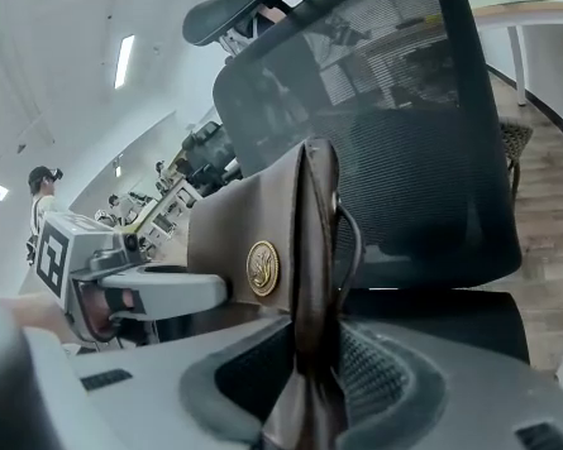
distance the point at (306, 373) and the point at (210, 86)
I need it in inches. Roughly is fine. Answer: approx. 174in
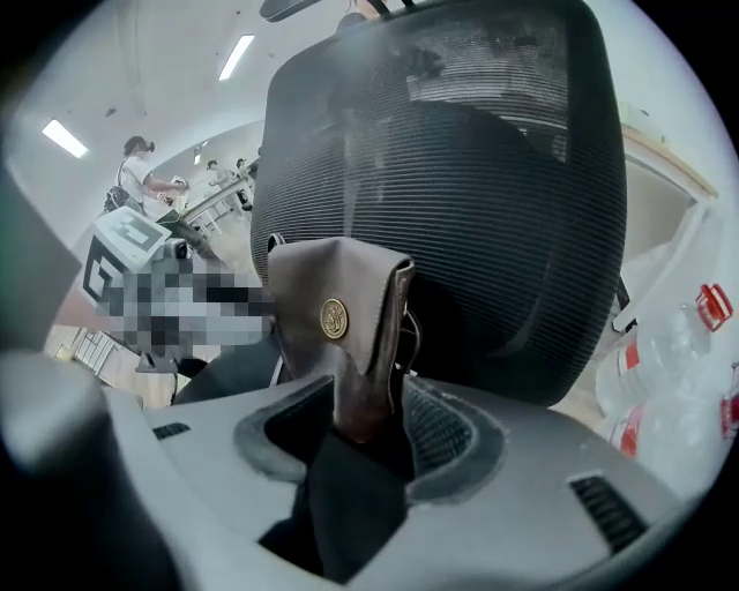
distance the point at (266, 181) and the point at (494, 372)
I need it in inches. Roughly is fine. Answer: approx. 15in
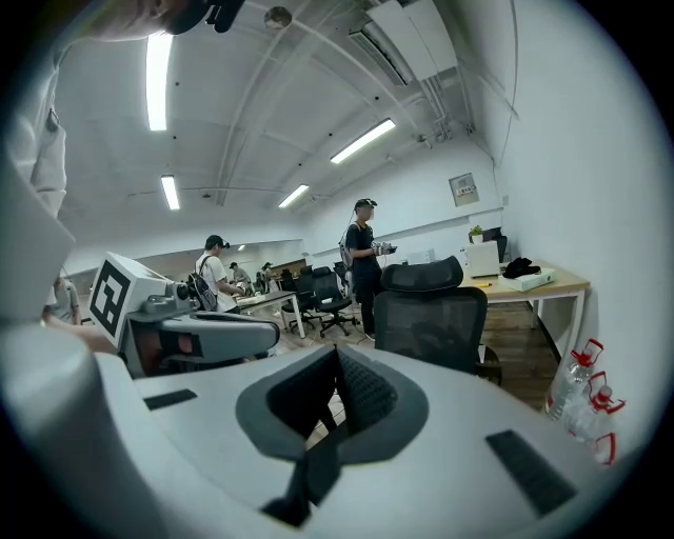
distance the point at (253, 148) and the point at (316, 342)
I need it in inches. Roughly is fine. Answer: approx. 138in
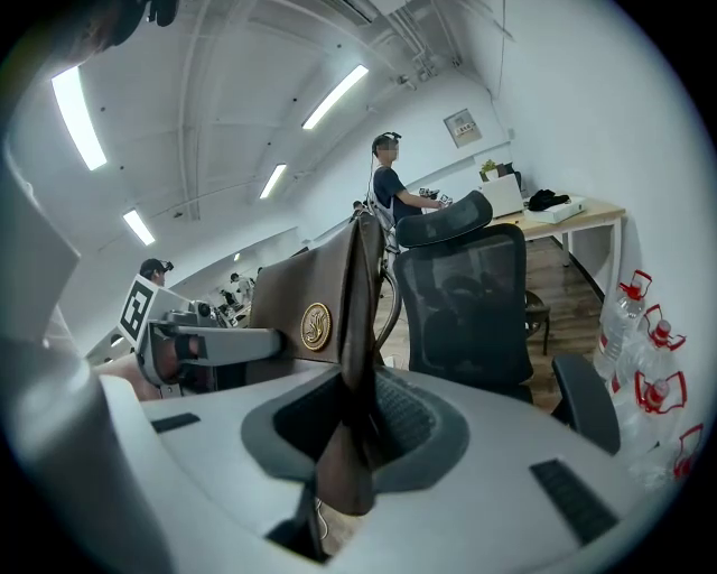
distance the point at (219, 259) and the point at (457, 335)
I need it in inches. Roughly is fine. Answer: approx. 190in
